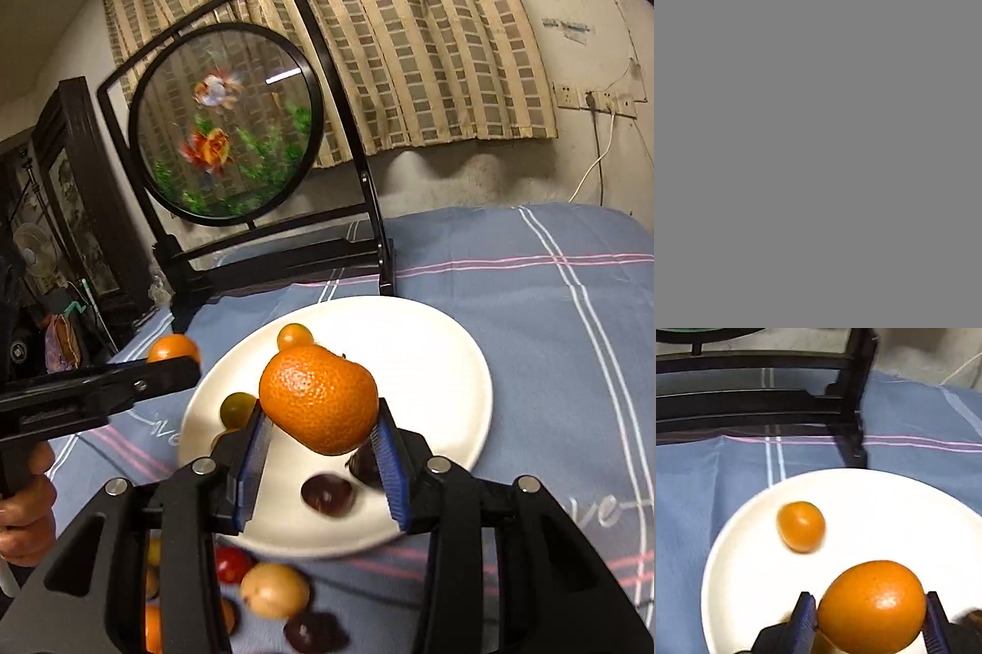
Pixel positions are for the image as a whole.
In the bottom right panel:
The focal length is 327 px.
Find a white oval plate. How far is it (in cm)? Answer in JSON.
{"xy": [920, 509], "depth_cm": 30.3}
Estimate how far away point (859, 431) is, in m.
0.337
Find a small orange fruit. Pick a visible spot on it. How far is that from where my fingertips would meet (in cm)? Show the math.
Where the fingertips would meet: at (866, 600), depth ~ 13.1 cm
Small orange fruit: at (801, 527), depth ~ 23.8 cm
Ahead = object depth - fingertip depth = 23.8 - 13.1 = 10.7 cm
Right of the fingertips ~ -4.8 cm
Down from the fingertips ~ -2.6 cm
Straight-line distance = sqrt(ahead**2 + right**2 + down**2) = sqrt(10.7**2 + (-4.8)**2 + (-2.6)**2) = 12.0 cm
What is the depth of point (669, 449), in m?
0.298
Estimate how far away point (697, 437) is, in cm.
32.2
